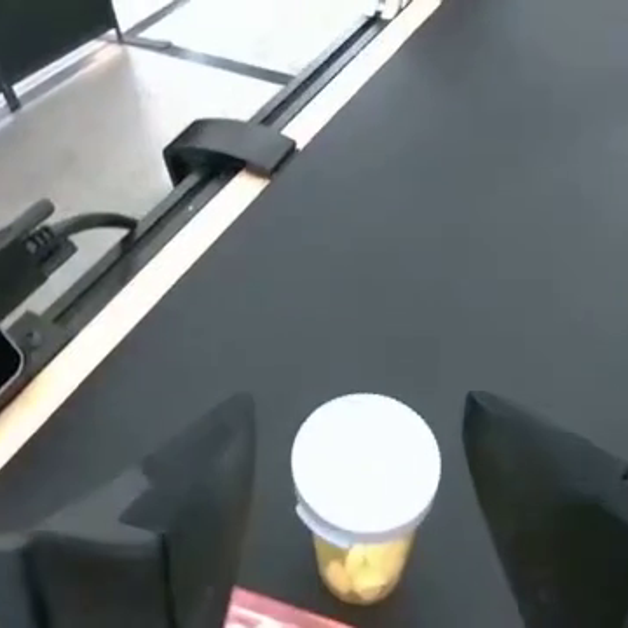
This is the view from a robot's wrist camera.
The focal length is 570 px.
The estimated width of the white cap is 2.6 centimeters.
